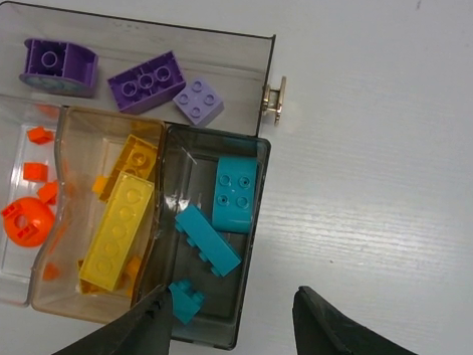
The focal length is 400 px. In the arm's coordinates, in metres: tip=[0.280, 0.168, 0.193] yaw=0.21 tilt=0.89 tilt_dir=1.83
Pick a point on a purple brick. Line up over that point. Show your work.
Purple brick: at (148, 84)
Where the gripper would land: (247, 273)
Error right in the image: about -0.088 m
Error up in the image: about 0.167 m
Image right, in the arm's axes = (cos(yaw), sin(yaw)) = (cos(0.21), sin(0.21)) = (0.978, 0.208)
Image up, in the arm's axes = (-sin(yaw), cos(yaw)) = (-0.208, 0.978)
Move = error right * image right + error up * image up = -0.088 * (0.978, 0.208) + 0.167 * (-0.208, 0.978) = (-0.121, 0.145) m
New position = tip + move = (0.280, 0.168) + (-0.121, 0.145) = (0.159, 0.313) m
Length of the move = sqrt((-0.121)^2 + 0.145^2) = 0.189 m
Lined up already (within 0.02 m)? 0.189 >= 0.02, so no
